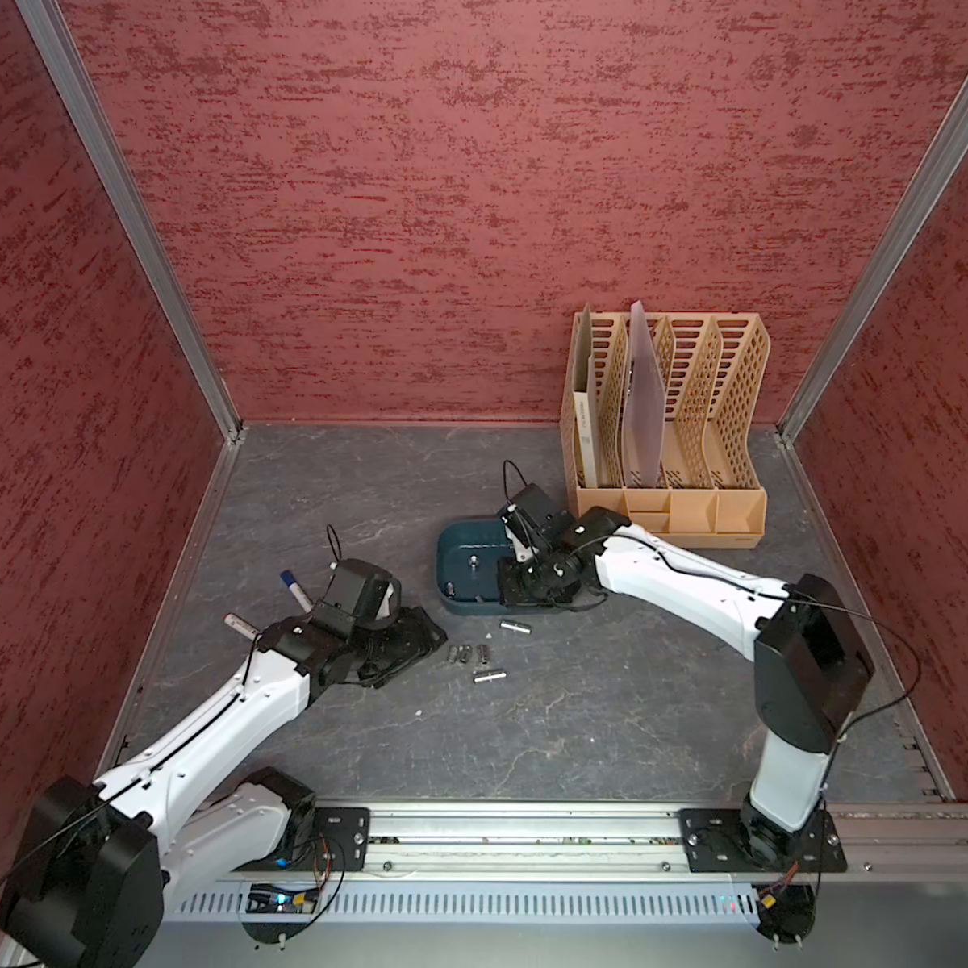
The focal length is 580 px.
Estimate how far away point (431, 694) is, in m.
0.878
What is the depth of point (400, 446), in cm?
119.8
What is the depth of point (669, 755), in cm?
82.5
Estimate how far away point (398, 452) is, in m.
1.191
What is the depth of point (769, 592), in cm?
50.7
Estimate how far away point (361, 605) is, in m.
0.658
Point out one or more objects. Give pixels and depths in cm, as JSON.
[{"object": "purple folder in organizer", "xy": [642, 469], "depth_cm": 115.3}, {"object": "white folder in organizer", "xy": [582, 412], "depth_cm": 88.5}]
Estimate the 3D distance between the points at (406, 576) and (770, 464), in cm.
76.3
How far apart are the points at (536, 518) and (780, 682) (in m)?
0.304
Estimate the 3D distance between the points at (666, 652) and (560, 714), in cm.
20.2
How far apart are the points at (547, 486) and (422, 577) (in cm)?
30.9
